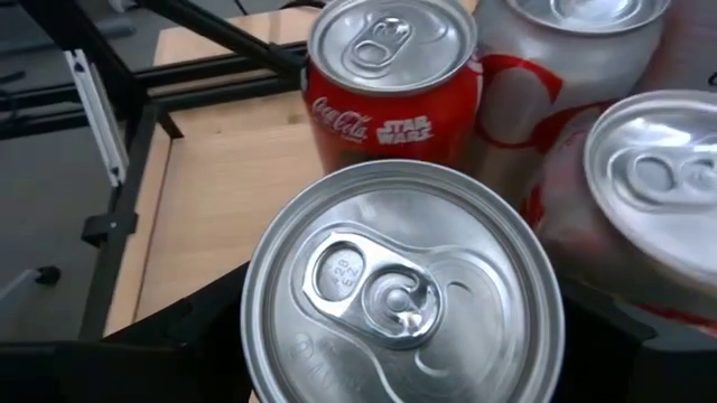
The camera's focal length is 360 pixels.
- Compute the depth difference, pixel (85, 48) minus pixel (289, 259). I need it in millimeters.
- 317 millimeters
- Depth-wise, which is further back, pixel (613, 221) or pixel (133, 235)?
- pixel (133, 235)
- From the camera's point of view, which is nearer: pixel (450, 177) or pixel (504, 120)?
- pixel (450, 177)
- What distance is pixel (487, 64) from the camera at? I need it in millimeters.
- 136 millimeters
- Calculate the distance from pixel (133, 235) to pixel (487, 64). I need it in millimeters.
- 212 millimeters
- How far is pixel (289, 259) to pixel (450, 177)? I need it in millimeters.
- 39 millimeters
